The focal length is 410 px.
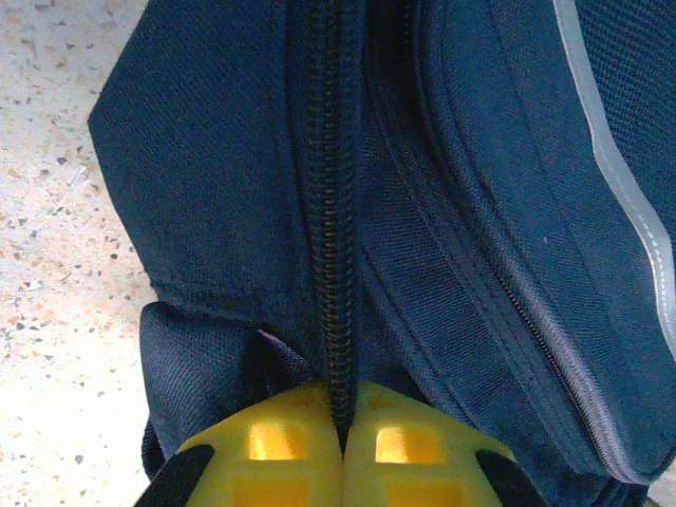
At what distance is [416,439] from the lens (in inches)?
2.79

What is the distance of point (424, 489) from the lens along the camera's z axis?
5.8cm

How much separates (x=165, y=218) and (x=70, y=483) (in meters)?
0.14

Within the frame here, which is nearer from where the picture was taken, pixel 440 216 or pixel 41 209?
pixel 440 216

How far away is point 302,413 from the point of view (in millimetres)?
74

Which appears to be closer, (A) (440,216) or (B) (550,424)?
(A) (440,216)

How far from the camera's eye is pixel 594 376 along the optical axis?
5.15 inches

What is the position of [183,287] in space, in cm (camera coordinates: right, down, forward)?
(-3.8, 0.9, 10.1)

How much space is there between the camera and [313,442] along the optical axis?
2.65 inches

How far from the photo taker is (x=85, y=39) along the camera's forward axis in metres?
0.14

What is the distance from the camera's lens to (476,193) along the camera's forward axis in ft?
0.34

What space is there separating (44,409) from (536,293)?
181 mm

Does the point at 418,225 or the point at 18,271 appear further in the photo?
the point at 18,271

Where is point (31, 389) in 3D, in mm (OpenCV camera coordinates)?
(-116, 52, 154)

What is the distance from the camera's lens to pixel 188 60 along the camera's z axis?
0.08 m

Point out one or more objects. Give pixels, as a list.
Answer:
- zipper track [330, 211]

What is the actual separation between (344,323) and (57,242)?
127 millimetres

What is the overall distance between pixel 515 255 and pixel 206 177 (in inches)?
3.17
